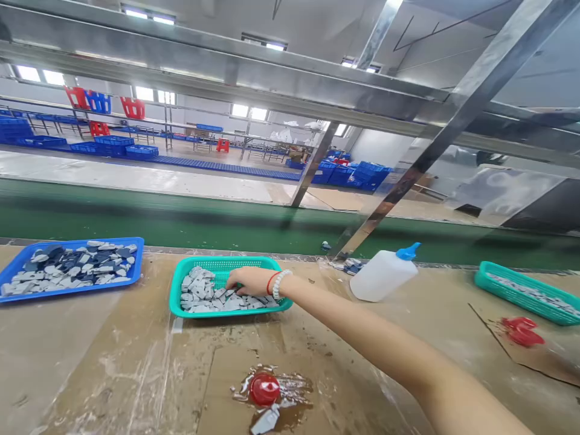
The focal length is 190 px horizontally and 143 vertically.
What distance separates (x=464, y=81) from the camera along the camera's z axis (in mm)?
354

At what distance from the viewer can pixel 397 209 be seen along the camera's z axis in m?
1.29

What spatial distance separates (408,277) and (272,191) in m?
0.82

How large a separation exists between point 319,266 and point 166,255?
1.314ft

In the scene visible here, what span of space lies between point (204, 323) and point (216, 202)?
1.731 ft

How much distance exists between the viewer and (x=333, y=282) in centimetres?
50.6

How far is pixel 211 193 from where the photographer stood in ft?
2.76

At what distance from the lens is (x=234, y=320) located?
327 millimetres

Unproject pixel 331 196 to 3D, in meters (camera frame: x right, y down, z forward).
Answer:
(0.205, -0.150, 1.112)

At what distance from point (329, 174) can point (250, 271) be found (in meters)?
4.11

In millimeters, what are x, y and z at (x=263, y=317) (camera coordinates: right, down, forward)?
(-52, 250, 355)

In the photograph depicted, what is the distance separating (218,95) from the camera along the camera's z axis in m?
0.49

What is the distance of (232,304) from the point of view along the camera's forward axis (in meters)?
0.32

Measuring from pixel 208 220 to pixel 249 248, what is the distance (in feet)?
0.70

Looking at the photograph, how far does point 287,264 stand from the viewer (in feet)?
1.72

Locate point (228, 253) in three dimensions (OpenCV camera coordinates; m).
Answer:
(-0.167, 0.126, 0.490)

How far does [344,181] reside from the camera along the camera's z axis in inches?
174.18
